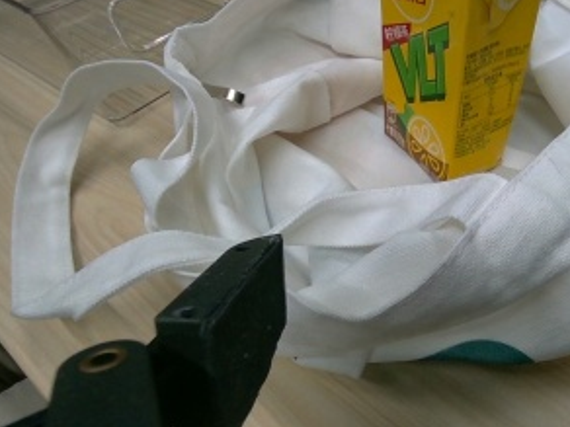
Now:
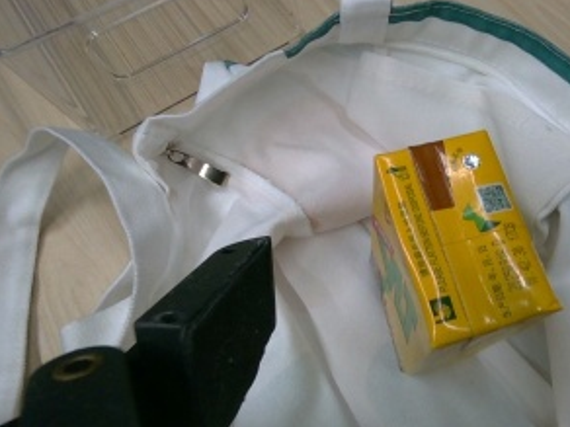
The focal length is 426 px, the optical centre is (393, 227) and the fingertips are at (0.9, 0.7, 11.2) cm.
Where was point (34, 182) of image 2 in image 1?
[63, 145]
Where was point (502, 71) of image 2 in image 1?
out of view
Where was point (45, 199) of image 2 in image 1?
[74, 161]
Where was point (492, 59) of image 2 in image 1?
out of view
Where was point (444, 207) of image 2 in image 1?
out of view
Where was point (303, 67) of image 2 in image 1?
[287, 16]
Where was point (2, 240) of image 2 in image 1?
[37, 196]
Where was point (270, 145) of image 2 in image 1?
[274, 73]
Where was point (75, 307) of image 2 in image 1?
[117, 236]
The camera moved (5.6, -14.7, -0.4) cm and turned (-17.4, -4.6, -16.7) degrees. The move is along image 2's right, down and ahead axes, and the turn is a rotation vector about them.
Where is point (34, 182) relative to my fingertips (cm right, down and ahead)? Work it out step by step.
In image 1: (63, 145)
Lens distortion: small
With the camera's turn undone = (63, 145) rotated by (17.4, 4.6, 16.7) degrees = (131, -91)
Disparity in y = -91 - 182 = -273 px
Pixels from centre = -91 - 227 = -318 px
Depth = (focal length × move down - pixels from centre × move ahead) / disparity = (426 × (-14.7) - (-318) × (-0.4)) / (-273) = (-6262.2 - 127.2) / (-273) = -6389.4 / (-273) = 23.4 cm
Right of the camera ≈ -20.0 cm
Down from the camera ≈ -2.5 cm
From the fingertips = (right, down, depth) - fingertips = (-20.0, -2.5, 23.4) - (0.9, 0.7, 11.2) = (-20.9, -3.2, 12.2) cm
Between the fingers? no
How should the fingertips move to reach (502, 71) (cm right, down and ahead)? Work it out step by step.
In image 1: out of view, so can't triangulate
Estimated depth ≈ 22.3 cm
Right of the camera = (x - centre x) × depth / focal length = (502 - 393) × 22.3 / 426 = 5.7 cm
Down from the camera = (y - centre y) × depth / focal length = (71 - 227) × 22.3 / 426 = -8.2 cm
From the fingertips = (right, down, depth) - fingertips = (5.7, -8.2, 22.3) - (0.9, 0.7, 11.2) = (4.8, -8.9, 11.1) cm
Between the fingers? no
